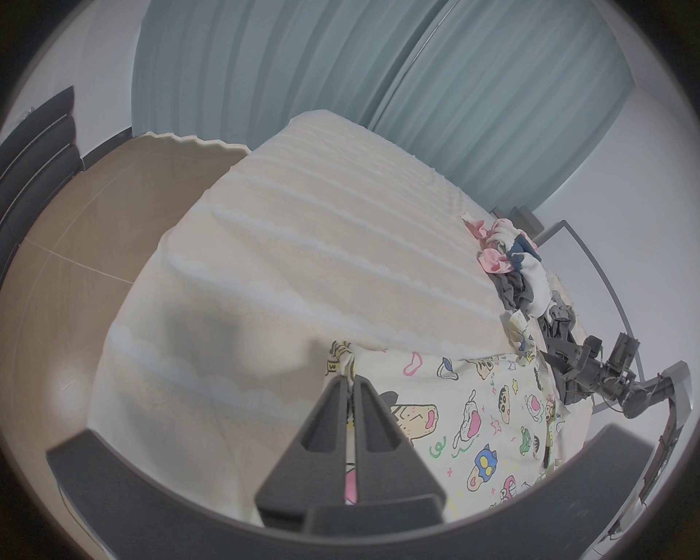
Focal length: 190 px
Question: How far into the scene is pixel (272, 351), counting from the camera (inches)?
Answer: 4.8 in

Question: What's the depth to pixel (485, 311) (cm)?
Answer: 28.4 cm

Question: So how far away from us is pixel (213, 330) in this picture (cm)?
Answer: 11.2 cm

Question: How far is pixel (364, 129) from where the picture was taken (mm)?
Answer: 716 mm

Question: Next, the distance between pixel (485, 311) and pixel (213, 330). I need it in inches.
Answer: 14.7 in

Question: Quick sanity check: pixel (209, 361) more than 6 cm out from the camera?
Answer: yes

